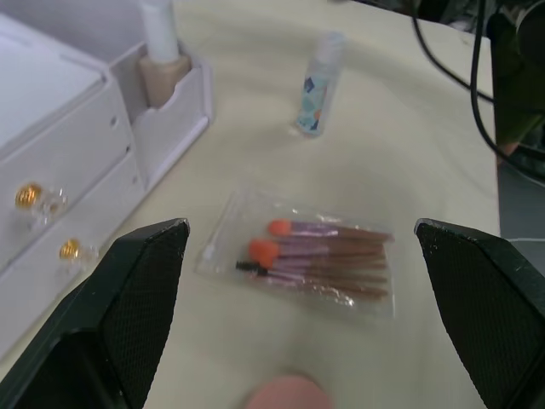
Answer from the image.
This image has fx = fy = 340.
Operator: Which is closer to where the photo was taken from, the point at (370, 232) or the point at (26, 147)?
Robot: the point at (26, 147)
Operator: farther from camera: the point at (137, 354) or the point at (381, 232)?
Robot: the point at (381, 232)
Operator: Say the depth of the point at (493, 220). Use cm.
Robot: roughly 31.6 cm
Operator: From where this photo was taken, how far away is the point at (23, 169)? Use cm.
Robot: roughly 16.2 cm
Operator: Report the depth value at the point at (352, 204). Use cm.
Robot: roughly 31.5 cm
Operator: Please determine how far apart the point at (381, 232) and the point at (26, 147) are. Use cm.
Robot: roughly 26.0 cm
